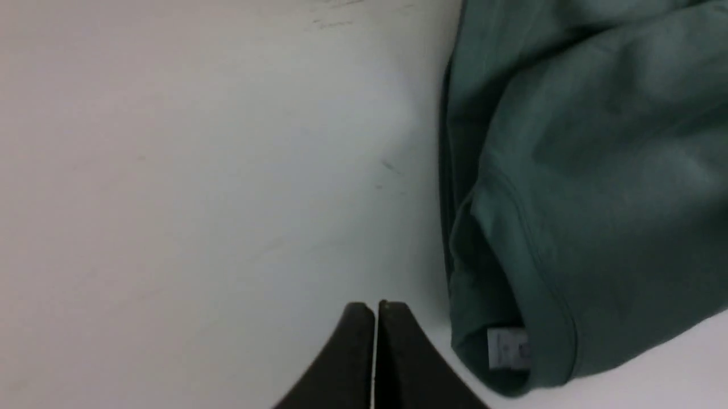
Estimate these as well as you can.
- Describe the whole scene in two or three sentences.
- A dark green cloth, possibly a garment, lies partly folded on the right side of a pale, flat surface, with a small white label showing near its lower edge. The dark tips of a gripper poke in at the bottom of the view. The left side of the surface is mostly bare, with a few faint marks.
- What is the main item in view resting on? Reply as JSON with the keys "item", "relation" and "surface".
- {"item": "dark green cloth", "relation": "on", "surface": "pale, flat surface"}
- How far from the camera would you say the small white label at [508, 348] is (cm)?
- It's about 26.1 centimetres away.
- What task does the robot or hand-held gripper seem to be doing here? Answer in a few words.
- Handling or folding cloth
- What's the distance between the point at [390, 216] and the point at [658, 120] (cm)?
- About 15.1 centimetres, straight-line.
